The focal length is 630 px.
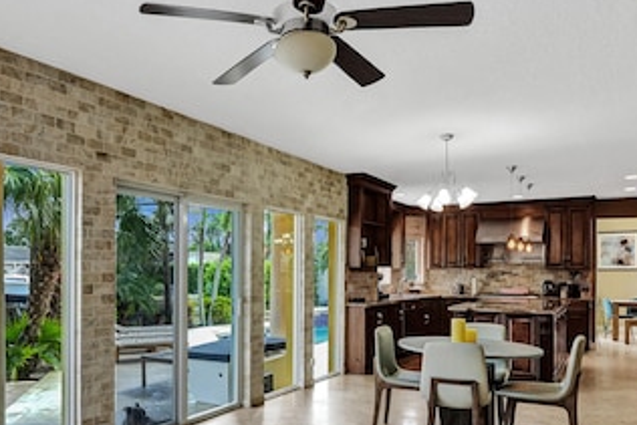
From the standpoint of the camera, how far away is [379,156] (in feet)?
22.3

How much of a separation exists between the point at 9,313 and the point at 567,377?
3.78m

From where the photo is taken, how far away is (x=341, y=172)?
7839 millimetres

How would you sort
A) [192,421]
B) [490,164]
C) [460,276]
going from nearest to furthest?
1. [192,421]
2. [490,164]
3. [460,276]

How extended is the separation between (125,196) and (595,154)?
4766 millimetres

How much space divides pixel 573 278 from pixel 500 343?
20.3 feet

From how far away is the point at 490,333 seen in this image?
5.55 m

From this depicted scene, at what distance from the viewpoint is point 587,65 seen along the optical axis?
3949 millimetres

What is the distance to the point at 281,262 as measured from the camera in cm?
691

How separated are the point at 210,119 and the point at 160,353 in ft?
6.45

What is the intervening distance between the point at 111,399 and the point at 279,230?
119 inches

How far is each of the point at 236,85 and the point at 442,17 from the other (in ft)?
7.11

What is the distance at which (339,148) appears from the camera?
20.8ft

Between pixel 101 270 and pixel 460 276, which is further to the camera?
pixel 460 276

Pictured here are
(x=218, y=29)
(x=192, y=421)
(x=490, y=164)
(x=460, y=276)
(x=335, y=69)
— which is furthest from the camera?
(x=460, y=276)

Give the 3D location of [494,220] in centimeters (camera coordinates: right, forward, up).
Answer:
(295, 1086, -18)

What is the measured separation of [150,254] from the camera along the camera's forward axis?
4.90 m

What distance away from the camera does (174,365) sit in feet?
16.6

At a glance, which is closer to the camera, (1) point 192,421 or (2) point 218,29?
(2) point 218,29

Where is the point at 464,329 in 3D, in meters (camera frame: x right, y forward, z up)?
(1.05, 4.58, -0.86)

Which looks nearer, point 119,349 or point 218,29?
point 218,29

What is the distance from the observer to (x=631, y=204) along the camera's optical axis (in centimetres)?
1045

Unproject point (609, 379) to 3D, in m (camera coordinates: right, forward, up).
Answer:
(3.47, 7.61, -2.03)
